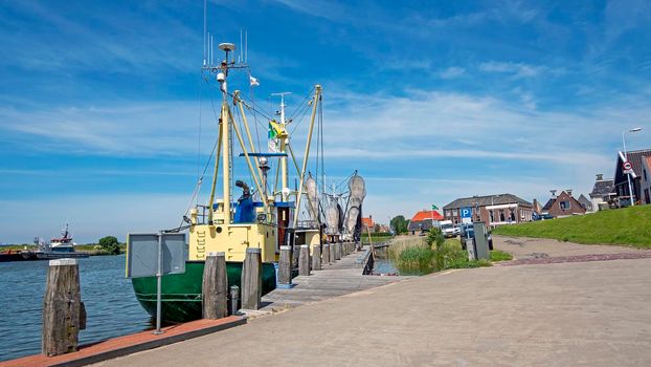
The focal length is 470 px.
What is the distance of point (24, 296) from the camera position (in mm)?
29344

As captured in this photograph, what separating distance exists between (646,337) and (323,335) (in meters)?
4.62

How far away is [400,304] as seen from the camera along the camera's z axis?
10.9 meters

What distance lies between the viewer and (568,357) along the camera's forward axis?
559 cm

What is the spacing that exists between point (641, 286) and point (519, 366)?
23.5 ft

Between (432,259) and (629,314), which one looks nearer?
(629,314)

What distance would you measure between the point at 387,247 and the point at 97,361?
50.6m

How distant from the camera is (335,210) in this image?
46.2m

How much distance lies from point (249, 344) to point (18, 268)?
247 ft

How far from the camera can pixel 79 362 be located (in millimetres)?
6434

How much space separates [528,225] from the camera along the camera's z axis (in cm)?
5447

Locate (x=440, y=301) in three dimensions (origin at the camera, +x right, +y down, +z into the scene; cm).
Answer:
(265, 273, 1089)

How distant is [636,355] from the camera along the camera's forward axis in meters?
5.40

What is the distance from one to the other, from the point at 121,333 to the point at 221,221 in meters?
4.83

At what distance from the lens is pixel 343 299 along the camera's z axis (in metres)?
12.9

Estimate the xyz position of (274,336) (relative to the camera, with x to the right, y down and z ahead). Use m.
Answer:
(-0.88, 2.64, 8.16)

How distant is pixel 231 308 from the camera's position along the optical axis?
34.4ft

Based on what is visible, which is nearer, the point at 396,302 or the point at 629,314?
the point at 629,314

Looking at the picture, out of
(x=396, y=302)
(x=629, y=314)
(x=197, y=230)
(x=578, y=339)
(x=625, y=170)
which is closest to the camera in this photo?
(x=578, y=339)

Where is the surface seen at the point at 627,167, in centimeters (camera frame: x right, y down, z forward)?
(2927, -157, 4559)

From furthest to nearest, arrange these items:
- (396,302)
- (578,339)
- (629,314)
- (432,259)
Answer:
(432,259) → (396,302) → (629,314) → (578,339)

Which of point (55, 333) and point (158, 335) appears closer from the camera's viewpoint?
point (55, 333)

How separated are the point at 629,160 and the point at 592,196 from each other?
2405 centimetres
